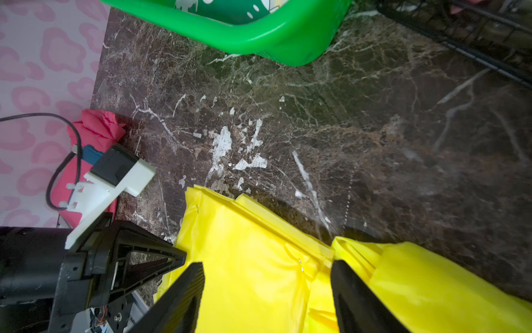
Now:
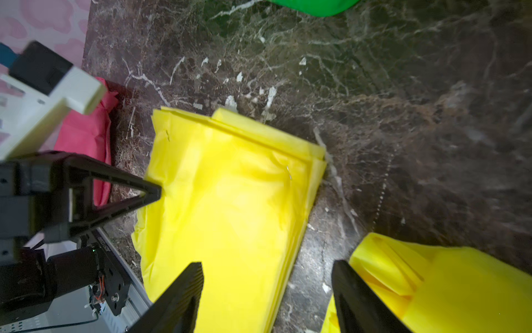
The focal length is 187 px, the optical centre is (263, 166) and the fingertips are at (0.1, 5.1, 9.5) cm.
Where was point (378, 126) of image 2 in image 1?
[341, 149]
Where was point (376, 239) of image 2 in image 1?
[341, 241]
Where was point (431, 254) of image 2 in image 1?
[381, 250]
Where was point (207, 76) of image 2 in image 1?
[205, 110]
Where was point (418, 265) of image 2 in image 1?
[372, 258]
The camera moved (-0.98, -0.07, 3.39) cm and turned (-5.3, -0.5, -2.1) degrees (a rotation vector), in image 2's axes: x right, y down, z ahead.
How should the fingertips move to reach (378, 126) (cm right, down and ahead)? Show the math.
In image 1: (341, 149)
Lens distortion: small
Corrected for the turn = (341, 149) rotated by (5.3, 0.5, 2.1) degrees = (345, 134)
Shift in x = 345 - 378 = -33 px
Pixels from centre = 345 - 263 = 82 px
Depth = (focal length * move right - pixels from centre * move ahead) / shift = (187 * (-0.98) - 82 * 3.39) / (-33) = (-183.26 - 277.98) / (-33) = -461.24 / (-33) = 14.0 cm
Right of the camera ≈ 8.7 cm
Down from the camera ≈ -2.8 cm
From the fingertips = (right, down, depth) - fingertips = (8.7, -2.8, 14.0) - (0.1, 5.1, 9.5) = (8.6, -7.9, 4.5) cm
If I closed now, would that point be between the fingertips? no
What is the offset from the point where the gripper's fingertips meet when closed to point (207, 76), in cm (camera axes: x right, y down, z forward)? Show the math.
In image 1: (205, 110)
Lens distortion: small, but non-square pixels can throw off triangulation
Depth ≈ 22.9 cm
Right of the camera ≈ -6.9 cm
Down from the camera ≈ -10.4 cm
From the fingertips = (right, down, depth) - fingertips = (-6.9, -10.4, 22.9) - (0.1, 5.1, 9.5) = (-7.0, -15.5, 13.4) cm
If I closed now, would that point be between the fingertips? no
